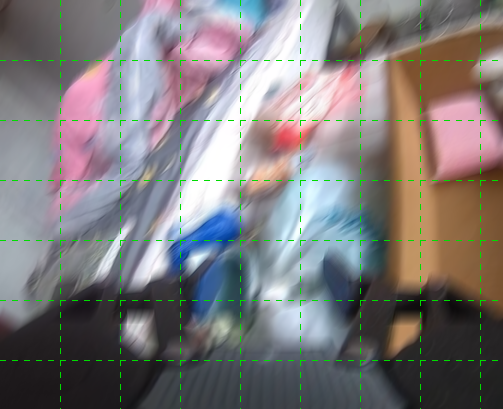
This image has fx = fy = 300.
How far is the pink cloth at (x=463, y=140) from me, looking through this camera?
Approximately 0.275 m

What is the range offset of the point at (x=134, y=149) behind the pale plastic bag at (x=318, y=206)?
Approximately 0.712 m

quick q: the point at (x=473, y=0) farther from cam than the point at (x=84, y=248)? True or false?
True

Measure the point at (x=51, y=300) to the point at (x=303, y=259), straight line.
Approximately 0.774 m

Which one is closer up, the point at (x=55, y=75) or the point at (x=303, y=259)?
The point at (x=303, y=259)

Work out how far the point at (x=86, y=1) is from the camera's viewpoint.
Approximately 1.954 m

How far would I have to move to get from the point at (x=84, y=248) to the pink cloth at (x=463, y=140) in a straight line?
Approximately 0.863 m

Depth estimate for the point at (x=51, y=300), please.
Approximately 0.683 m

